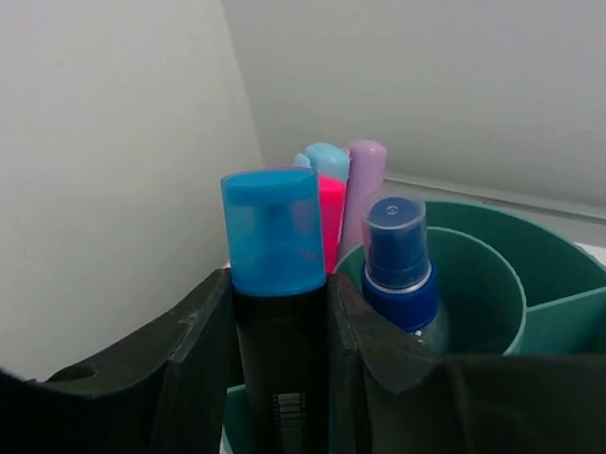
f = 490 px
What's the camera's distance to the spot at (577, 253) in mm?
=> 190 mm
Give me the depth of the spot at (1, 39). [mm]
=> 278 mm
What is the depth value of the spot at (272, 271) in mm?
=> 127 mm
